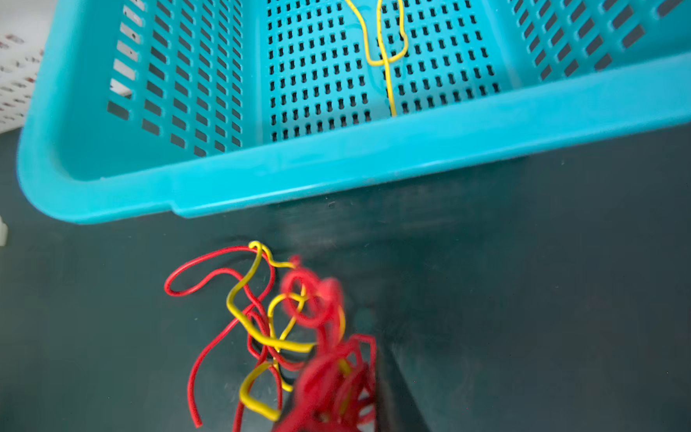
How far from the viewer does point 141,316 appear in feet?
0.601

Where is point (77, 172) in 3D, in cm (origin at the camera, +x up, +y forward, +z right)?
(1.4, 9.2, -9.2)

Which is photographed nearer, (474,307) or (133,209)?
(133,209)

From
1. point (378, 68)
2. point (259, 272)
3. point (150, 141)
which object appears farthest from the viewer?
point (378, 68)

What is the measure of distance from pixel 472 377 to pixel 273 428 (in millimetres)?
120

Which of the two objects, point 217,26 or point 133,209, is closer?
point 133,209

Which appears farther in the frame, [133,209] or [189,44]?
[189,44]

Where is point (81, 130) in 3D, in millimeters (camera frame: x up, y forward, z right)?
(30, 101, -100)

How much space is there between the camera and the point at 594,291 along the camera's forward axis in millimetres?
141

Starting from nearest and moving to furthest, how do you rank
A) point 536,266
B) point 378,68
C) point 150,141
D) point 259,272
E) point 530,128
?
point 530,128 < point 150,141 < point 536,266 < point 259,272 < point 378,68

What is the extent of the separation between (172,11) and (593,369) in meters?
0.293

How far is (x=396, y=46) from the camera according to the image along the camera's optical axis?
19.9 centimetres

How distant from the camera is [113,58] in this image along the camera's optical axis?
4.59 inches

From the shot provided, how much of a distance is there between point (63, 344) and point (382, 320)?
0.727 ft

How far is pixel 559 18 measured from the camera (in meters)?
0.143

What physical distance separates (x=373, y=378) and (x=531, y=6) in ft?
0.709

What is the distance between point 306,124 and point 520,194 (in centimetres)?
15.1

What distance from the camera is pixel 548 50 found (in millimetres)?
152

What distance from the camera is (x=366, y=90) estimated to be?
0.194 meters

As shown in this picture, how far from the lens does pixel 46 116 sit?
0.311 ft

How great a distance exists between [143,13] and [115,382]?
0.678 ft

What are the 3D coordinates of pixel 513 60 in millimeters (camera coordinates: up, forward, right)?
(100, 176, 115)

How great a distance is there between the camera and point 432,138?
2.67 inches
